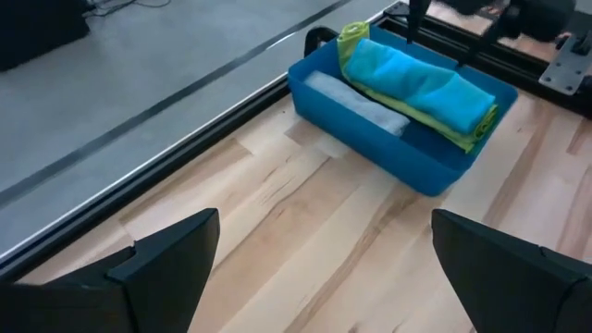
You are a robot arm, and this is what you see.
Operator: Would the turquoise towel near (428, 86) turn out narrow enough for fingers spreading to 3 centimetres? Yes or no?
Robot: No
Operator: Which way must the turquoise towel near (428, 86) move to be centred horizontally in the photo, right or left?
Robot: Left
Operator: Down or up in the picture: which way must the lime green towel near (356, 30) go to end up at the turquoise towel near (428, 86)?
Robot: Down
